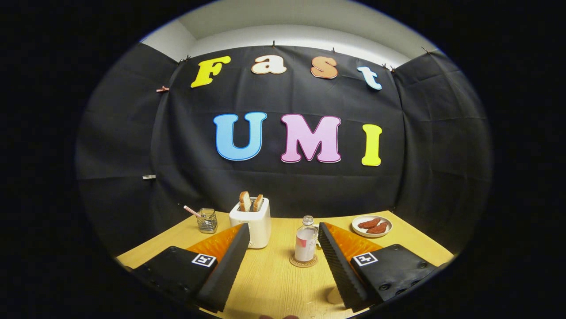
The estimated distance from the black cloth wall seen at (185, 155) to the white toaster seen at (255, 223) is 65.5 cm.
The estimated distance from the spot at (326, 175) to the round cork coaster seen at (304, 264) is 55.3 cm.
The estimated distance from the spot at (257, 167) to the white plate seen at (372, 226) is 66.2 cm.
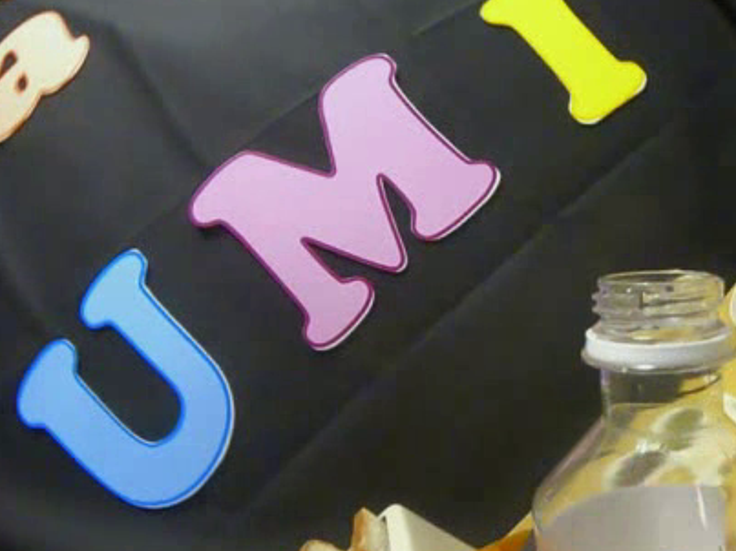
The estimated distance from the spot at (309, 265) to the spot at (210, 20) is 46.3 cm.
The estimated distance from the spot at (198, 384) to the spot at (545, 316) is 46.7 cm.
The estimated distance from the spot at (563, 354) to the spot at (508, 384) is 8.7 cm.
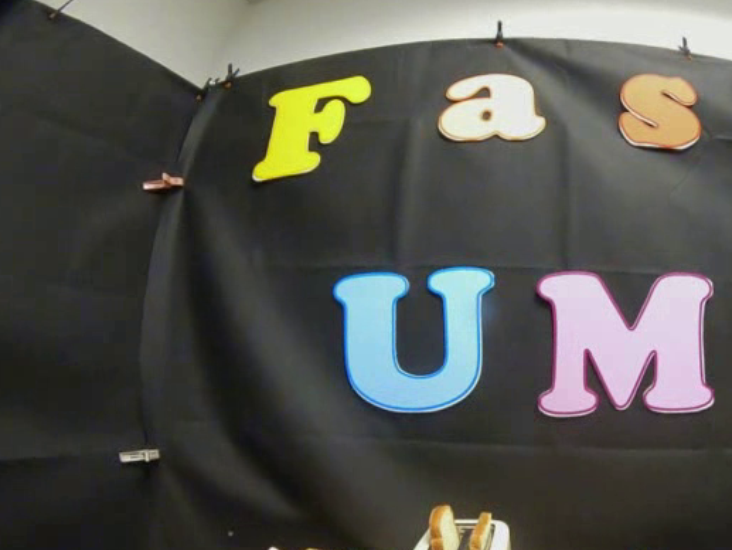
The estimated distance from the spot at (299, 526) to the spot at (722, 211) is 116.3 cm.
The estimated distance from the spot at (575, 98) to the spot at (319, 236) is 66.4 cm.
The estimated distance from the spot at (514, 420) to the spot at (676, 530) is 41.3 cm.
